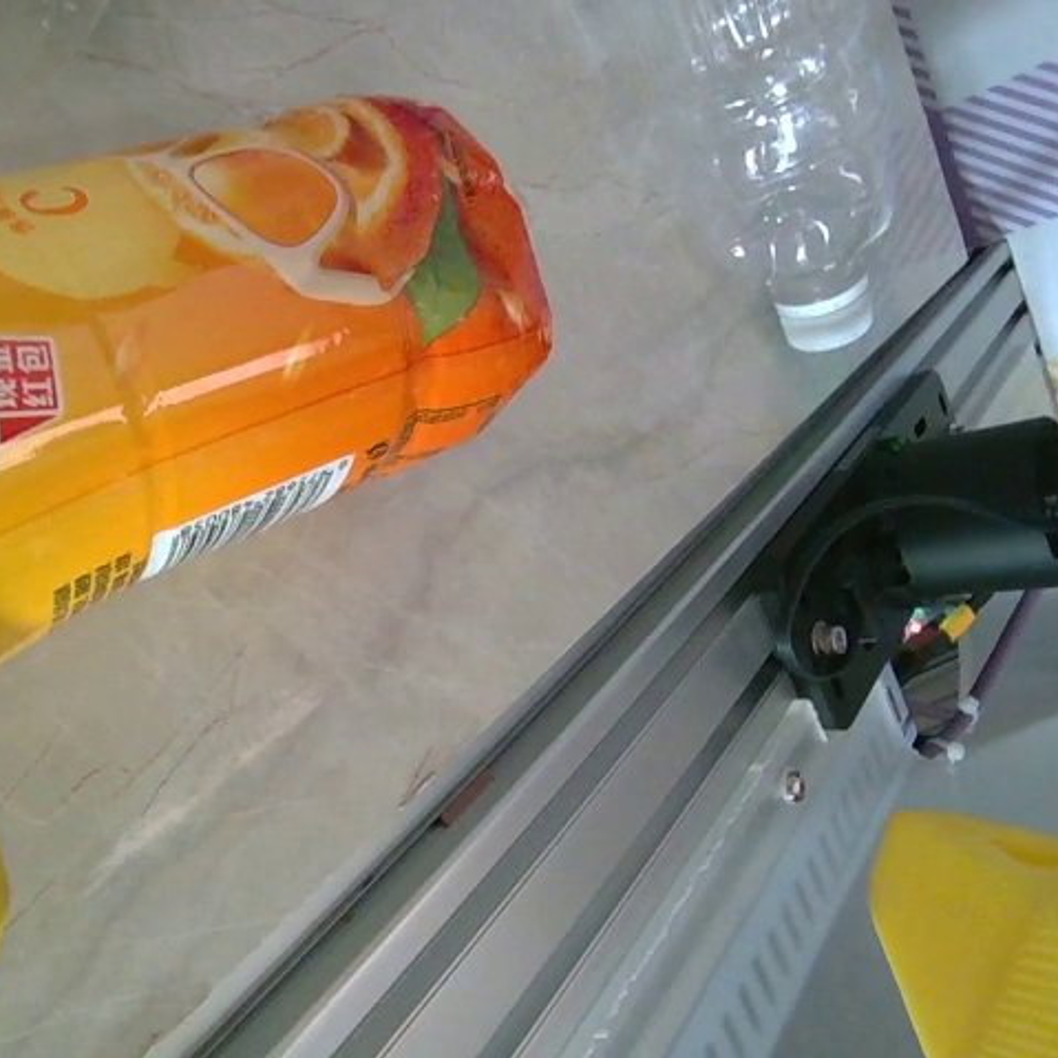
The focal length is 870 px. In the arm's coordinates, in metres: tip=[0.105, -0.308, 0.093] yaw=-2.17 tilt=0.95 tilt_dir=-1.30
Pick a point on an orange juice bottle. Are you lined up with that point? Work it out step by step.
Orange juice bottle: pixel (32, 387)
Where the gripper would land if it went straight down: (135, 812)
Error right in the picture ≈ -0.040 m
Error up in the picture ≈ 0.049 m
Picture right, in the arm's axes = (cos(yaw), sin(yaw)) = (cos(-2.17), sin(-2.17)) = (-0.564, -0.826)
Picture up, in the arm's axes = (-sin(yaw), cos(yaw)) = (0.826, -0.564)
Move = error right · picture right + error up · picture up = -0.040 · (-0.564, -0.826) + 0.049 · (0.826, -0.564) = (0.063, 0.005) m
Goal = tip + move = (0.105, -0.308) + (0.063, 0.005) = (0.168, -0.303) m
Length of the move = √(0.063² + 0.005²) = 0.063 m
Lined up (within 0.02 m)? 0.063 ≥ 0.02, so no
